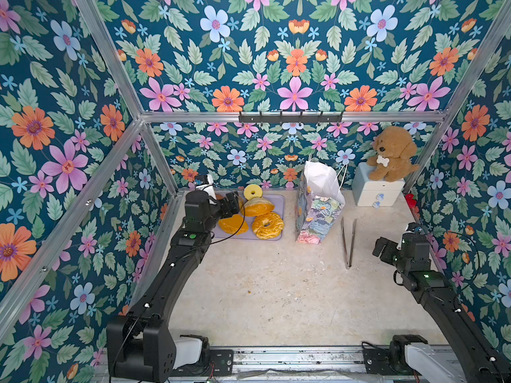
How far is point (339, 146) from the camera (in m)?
1.08
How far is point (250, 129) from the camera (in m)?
1.02
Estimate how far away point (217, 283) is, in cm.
92.2
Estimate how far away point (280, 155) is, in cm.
111.5
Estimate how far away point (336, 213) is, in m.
0.88
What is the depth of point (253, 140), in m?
1.06
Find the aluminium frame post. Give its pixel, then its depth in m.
(428, 165), 1.091 m
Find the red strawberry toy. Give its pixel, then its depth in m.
(409, 199), 1.199 m
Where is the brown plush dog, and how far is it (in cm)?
(395, 155), 93.1 cm
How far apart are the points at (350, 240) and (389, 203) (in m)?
0.28
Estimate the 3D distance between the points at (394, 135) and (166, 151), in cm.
95.0
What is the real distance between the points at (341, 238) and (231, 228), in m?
0.47
